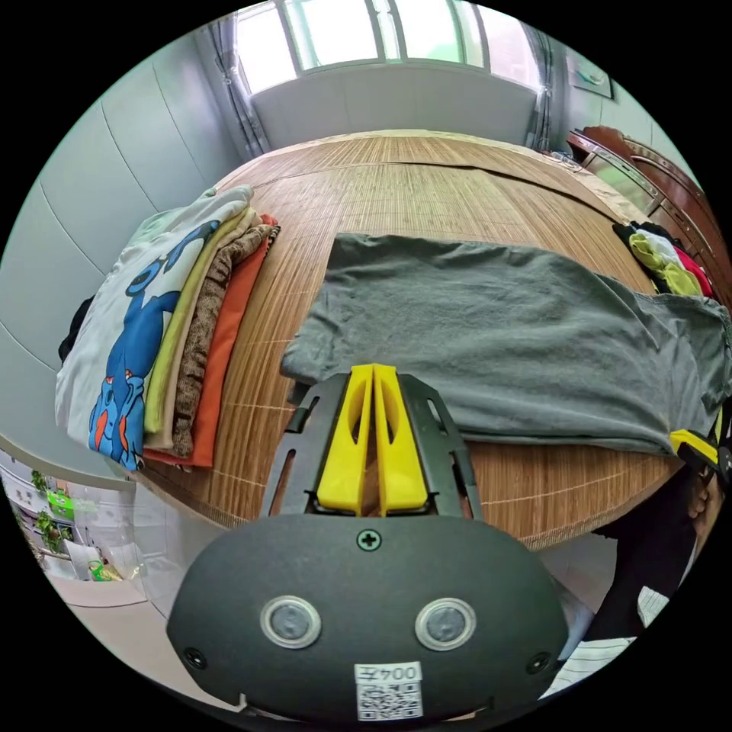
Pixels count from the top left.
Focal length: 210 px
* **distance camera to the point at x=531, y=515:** 13 cm
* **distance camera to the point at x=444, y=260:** 24 cm
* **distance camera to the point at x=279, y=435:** 19 cm
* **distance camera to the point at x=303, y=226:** 34 cm
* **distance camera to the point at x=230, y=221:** 22 cm
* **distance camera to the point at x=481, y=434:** 17 cm
